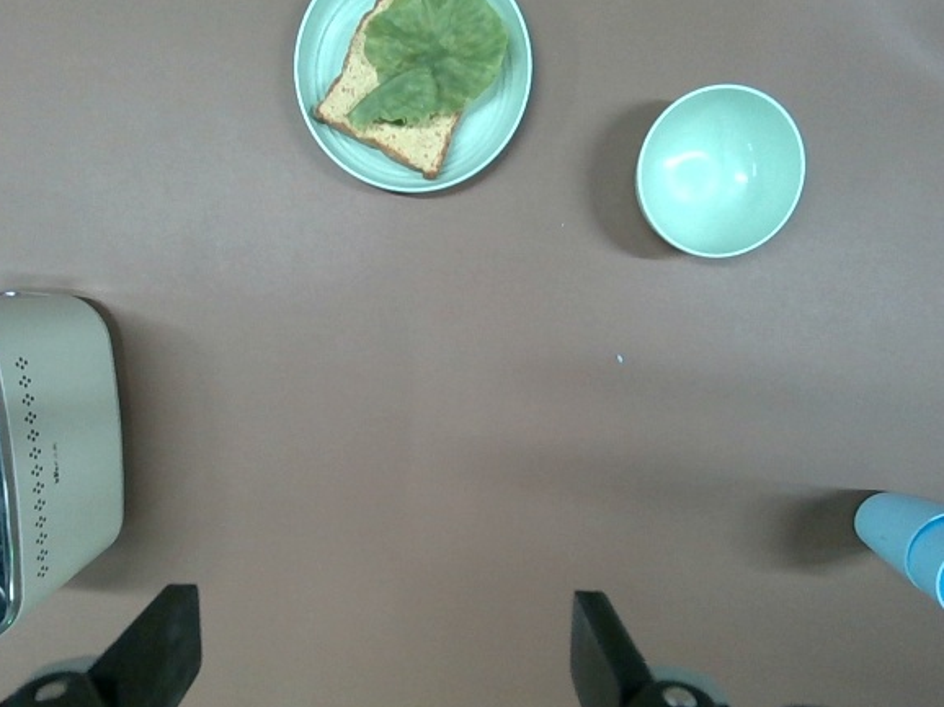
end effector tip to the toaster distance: 389 millimeters.
